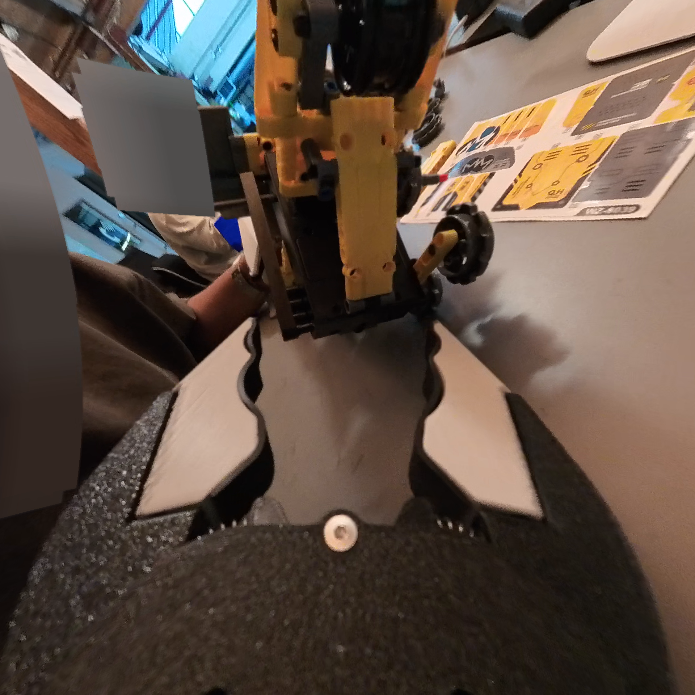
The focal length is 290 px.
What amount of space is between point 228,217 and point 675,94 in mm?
265

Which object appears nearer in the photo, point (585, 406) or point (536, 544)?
point (536, 544)

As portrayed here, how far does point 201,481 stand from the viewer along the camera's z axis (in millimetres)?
64

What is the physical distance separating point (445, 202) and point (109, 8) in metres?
6.28

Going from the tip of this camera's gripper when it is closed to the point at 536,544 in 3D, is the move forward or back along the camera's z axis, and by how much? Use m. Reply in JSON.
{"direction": "back", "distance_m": 0.098}

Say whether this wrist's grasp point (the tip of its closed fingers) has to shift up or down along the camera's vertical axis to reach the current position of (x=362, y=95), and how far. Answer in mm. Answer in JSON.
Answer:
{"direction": "up", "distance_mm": 70}

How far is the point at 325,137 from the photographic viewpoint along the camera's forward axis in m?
0.12

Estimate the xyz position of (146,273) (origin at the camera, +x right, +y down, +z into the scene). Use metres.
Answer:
(-0.822, -0.302, 1.194)

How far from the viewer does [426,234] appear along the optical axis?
0.26 m

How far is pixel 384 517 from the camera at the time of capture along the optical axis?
0.489 ft

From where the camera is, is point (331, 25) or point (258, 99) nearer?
point (331, 25)

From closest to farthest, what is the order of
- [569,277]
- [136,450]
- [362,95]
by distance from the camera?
[136,450] < [362,95] < [569,277]

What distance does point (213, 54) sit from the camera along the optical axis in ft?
15.57

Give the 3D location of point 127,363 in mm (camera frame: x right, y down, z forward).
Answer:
(-223, 17, 295)

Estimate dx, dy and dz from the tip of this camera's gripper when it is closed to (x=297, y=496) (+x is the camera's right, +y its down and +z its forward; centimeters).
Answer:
(-3.4, 11.5, 4.4)

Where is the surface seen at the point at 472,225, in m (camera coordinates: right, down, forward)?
(0.059, -0.058, 0.138)

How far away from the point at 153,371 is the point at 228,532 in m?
0.33

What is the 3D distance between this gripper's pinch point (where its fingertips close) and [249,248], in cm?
9.9

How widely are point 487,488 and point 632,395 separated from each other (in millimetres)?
90

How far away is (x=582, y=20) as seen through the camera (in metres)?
0.26

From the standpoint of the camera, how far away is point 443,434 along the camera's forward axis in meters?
0.07

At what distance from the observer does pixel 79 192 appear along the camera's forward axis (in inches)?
155.07

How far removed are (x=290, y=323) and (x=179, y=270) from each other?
52.77 inches

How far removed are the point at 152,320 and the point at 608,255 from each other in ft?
1.41

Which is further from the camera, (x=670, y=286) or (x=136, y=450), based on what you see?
(x=670, y=286)

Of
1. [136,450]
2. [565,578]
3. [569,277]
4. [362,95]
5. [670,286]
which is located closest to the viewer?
[565,578]

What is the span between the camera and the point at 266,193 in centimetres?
17.1
